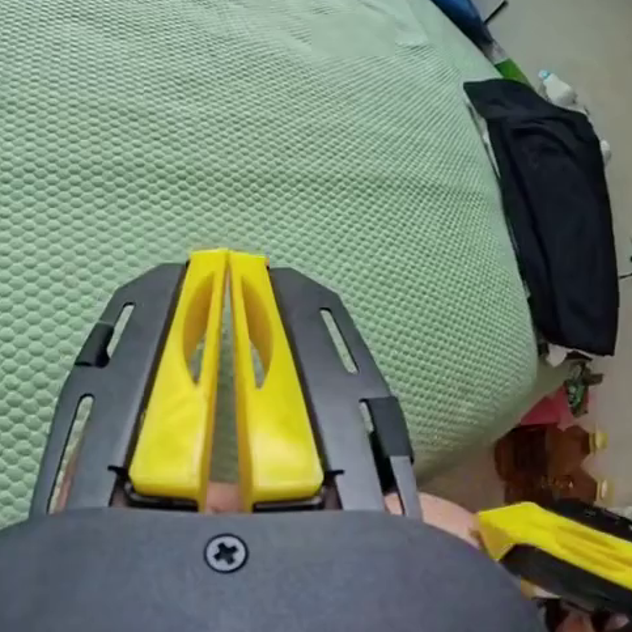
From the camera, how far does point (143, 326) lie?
3.36 inches

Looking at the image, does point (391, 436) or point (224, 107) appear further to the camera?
point (224, 107)

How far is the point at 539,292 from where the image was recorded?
37.4 cm

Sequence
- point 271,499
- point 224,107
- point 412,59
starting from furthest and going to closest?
point 412,59 → point 224,107 → point 271,499

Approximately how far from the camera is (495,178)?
41.7 cm

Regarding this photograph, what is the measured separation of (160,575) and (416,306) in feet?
0.78

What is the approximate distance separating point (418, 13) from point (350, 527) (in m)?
0.92

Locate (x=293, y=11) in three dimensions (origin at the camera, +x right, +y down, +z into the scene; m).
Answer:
(-0.007, -0.331, 0.316)

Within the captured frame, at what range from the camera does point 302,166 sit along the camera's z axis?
236 mm

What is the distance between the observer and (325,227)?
0.759 feet

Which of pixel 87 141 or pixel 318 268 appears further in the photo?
pixel 318 268

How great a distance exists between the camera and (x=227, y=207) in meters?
0.20

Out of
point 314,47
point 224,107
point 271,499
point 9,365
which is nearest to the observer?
point 271,499

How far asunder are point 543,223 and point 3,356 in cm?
50.5

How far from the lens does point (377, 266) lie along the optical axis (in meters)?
0.25

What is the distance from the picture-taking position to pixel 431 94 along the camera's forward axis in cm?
40.8

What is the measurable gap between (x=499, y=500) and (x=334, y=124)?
48.66 inches

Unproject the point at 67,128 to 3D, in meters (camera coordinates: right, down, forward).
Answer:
(-0.130, -0.100, 0.148)

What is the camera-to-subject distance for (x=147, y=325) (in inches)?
3.38

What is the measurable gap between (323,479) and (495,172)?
0.47 m

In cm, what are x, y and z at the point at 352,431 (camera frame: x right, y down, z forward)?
(0.8, 2.5, 7.8)

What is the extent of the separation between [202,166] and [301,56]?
18.5 centimetres

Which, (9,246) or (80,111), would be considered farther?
(80,111)
